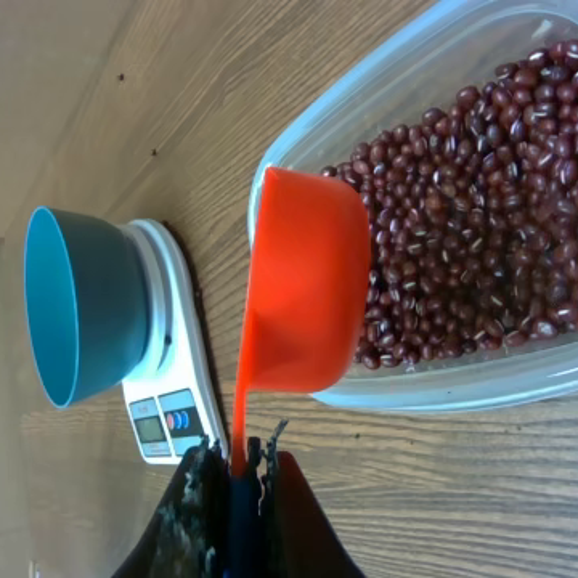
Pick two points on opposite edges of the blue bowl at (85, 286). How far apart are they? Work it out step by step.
True size ≈ 13.9 cm
Opposite edges: (77, 213), (95, 392)
Size in pixels = √((95 − 77)² + (392 − 213)²) = 180 px
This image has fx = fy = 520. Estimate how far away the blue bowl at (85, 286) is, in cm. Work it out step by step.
Depth = focal length × true size / size in pixels = 520 × 13.9 / 180 = 40.2 cm
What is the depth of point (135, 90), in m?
0.51
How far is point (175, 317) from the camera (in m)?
0.42
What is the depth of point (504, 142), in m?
0.18
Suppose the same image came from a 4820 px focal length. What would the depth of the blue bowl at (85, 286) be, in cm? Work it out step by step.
Depth = focal length × true size / size in pixels = 4820 × 13.9 / 180 = 372.2 cm
